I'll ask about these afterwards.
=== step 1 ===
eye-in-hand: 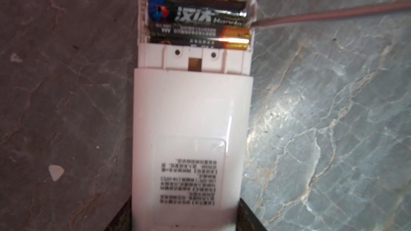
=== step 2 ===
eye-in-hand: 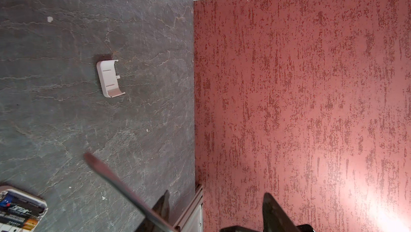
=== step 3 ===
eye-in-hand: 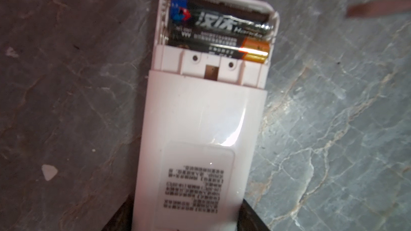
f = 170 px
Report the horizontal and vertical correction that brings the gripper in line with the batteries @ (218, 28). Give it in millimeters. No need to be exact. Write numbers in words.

sixteen millimetres right / eighty-five millimetres up

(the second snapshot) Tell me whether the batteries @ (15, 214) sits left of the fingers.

yes

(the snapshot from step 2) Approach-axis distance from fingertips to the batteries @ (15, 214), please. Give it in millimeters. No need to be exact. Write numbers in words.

forty-eight millimetres

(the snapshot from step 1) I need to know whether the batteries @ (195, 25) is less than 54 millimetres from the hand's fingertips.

no

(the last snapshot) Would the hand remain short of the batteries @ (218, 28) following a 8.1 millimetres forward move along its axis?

yes

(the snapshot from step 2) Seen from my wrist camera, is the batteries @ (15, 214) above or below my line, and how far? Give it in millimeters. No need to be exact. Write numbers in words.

seventy-nine millimetres down

